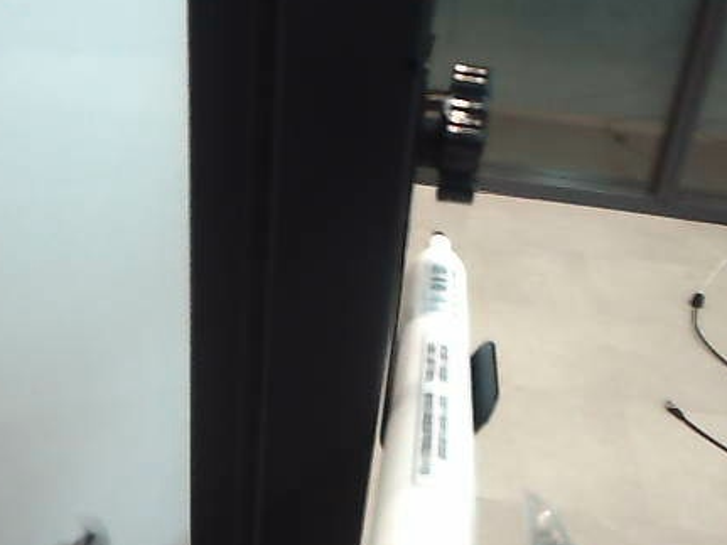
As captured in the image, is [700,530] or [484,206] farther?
[484,206]

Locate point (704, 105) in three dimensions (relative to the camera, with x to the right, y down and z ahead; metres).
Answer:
(0.957, -0.469, 2.114)

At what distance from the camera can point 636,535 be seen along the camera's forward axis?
121.6cm

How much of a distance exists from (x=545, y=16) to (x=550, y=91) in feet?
0.701

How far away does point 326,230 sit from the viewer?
11.3 centimetres

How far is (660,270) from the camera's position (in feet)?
6.588

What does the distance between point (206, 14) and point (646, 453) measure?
143.2 centimetres

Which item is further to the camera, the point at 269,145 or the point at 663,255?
the point at 663,255

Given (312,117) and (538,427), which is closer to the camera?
(312,117)

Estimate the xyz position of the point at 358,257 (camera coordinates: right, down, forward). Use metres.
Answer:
(-0.001, -0.002, 0.114)

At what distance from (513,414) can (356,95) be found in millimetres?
1394

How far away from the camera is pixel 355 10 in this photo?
9.6 cm

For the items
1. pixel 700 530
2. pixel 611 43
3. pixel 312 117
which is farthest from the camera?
pixel 611 43

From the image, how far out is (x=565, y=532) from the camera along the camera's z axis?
1208 millimetres

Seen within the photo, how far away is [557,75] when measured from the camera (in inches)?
83.19

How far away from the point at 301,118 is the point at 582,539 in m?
1.226

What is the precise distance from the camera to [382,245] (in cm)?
11.3

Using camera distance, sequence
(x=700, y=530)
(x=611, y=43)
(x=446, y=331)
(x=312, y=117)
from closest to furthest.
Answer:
1. (x=312, y=117)
2. (x=446, y=331)
3. (x=700, y=530)
4. (x=611, y=43)

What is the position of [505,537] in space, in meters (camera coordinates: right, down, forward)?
(0.217, 0.405, 1.186)

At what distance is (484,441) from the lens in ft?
4.489

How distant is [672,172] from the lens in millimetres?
2206

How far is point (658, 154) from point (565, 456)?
47.05 inches

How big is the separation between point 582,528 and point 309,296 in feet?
3.999
